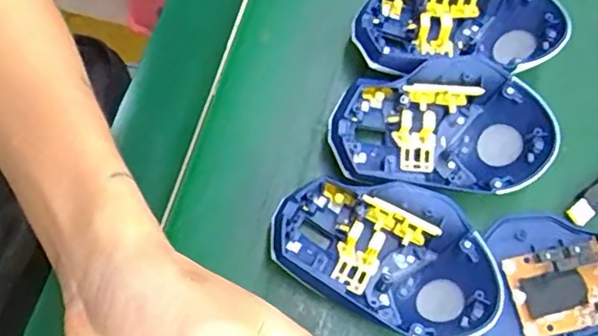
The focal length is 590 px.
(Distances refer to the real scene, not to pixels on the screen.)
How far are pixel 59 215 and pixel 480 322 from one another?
0.686ft

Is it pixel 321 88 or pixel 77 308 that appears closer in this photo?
pixel 77 308

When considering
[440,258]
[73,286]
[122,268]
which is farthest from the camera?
[440,258]

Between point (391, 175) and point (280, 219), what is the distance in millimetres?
68

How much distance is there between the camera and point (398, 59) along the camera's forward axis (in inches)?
13.49

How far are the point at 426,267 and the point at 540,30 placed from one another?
0.530ft

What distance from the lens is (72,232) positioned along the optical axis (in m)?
0.227

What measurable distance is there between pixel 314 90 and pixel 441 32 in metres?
0.087

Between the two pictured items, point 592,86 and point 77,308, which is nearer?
point 77,308

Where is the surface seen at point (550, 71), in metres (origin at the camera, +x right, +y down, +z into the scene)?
(0.170, -0.066, 0.407)

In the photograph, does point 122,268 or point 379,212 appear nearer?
point 122,268

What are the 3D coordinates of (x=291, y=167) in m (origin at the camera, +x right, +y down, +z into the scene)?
(-0.005, -0.001, 0.367)

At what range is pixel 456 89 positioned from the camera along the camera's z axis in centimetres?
33.8

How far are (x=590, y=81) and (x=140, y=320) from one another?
13.36 inches

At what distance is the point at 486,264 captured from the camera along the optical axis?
317 mm

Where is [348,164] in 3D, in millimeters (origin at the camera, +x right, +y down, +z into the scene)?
(28, -2, 337)

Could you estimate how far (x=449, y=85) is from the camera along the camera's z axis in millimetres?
336

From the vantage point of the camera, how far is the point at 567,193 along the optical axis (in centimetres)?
36.0

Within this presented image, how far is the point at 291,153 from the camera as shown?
0.370m

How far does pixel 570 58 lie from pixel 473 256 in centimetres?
17.1

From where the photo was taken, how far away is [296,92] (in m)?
0.380

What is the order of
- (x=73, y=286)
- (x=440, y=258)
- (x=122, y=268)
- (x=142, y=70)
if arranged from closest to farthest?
1. (x=122, y=268)
2. (x=73, y=286)
3. (x=440, y=258)
4. (x=142, y=70)

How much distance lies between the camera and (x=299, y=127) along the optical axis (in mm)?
374
